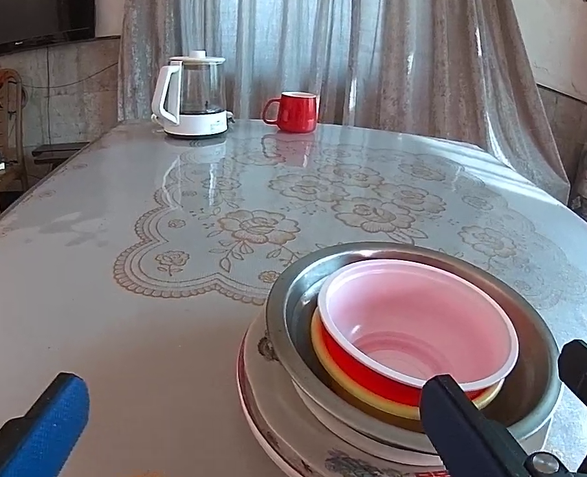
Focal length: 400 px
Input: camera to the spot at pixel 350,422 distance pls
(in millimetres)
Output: 155 mm
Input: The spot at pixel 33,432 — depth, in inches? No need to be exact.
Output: 3 in
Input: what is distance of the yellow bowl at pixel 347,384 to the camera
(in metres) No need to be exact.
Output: 0.17 m
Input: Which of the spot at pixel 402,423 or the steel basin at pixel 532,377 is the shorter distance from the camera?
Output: the spot at pixel 402,423
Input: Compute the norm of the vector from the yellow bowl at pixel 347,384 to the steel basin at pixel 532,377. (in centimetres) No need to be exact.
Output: 11 cm
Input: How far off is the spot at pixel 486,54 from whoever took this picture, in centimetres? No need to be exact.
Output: 170 cm
